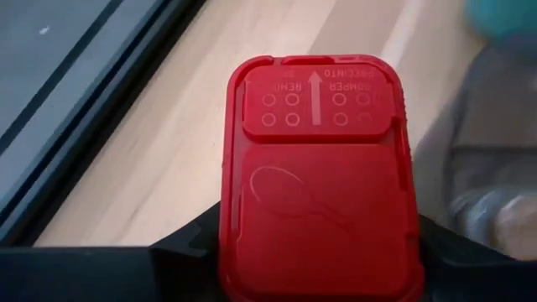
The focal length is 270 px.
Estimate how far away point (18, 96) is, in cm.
125.7
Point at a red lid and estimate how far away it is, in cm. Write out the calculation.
Pixel: (320, 215)
Opposite edges: (222, 179), (410, 177)
Span in the image = √((410 - 222)² + (179 - 177)²) = 188 px
True span ≈ 4.5 cm
Distance from the camera = focal length × true span / span in the image = 270 × 4.5 / 188 = 6.5 cm
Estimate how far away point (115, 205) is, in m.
0.176
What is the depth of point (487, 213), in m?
0.147
